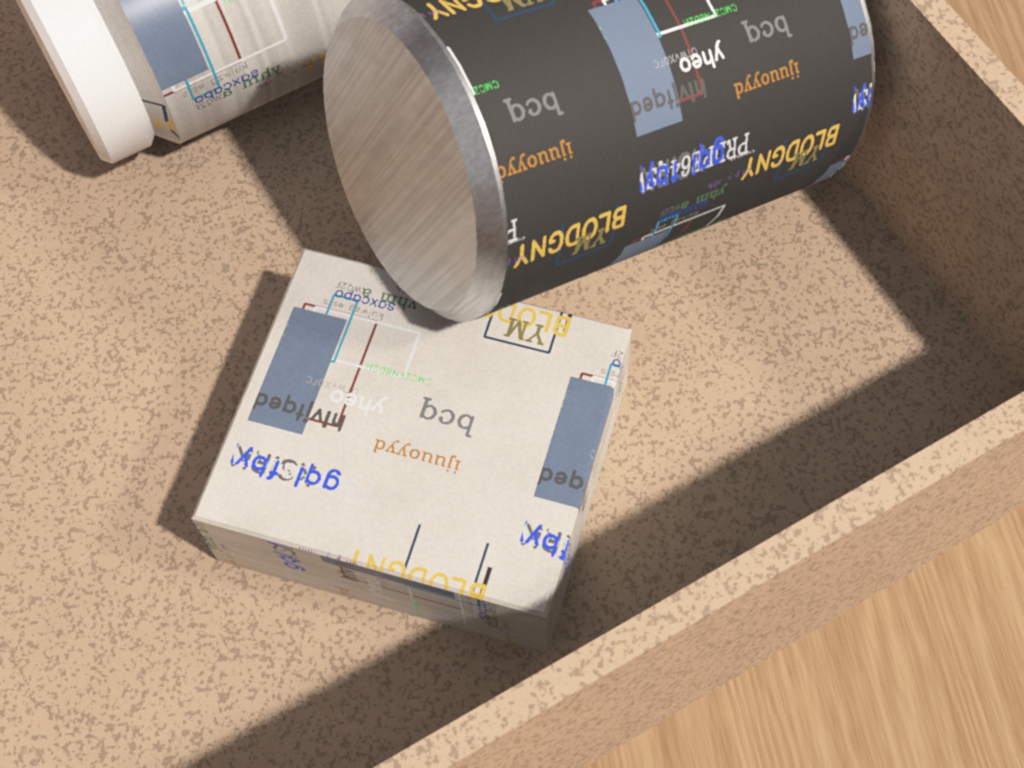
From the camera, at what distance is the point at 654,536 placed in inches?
13.74

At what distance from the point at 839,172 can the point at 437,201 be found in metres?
0.14

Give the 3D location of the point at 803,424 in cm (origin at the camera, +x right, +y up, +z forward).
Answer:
(7.2, -1.0, 36.1)

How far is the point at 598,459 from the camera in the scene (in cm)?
34.1

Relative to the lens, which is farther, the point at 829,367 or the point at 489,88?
the point at 829,367

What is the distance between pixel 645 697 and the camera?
29.9 cm

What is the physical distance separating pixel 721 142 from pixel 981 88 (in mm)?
58

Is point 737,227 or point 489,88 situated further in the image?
point 737,227

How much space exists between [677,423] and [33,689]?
165 millimetres

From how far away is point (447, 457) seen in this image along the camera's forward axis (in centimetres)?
32.7

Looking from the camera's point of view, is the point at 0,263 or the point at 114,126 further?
the point at 0,263

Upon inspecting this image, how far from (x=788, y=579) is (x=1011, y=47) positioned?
208 mm

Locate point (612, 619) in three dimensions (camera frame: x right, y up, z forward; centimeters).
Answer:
(2.3, -5.5, 34.0)

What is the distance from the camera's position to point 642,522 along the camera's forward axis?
0.35 meters

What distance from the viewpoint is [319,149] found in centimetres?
40.1

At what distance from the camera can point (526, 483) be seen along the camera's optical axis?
32.4cm

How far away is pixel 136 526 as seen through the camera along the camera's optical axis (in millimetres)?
354
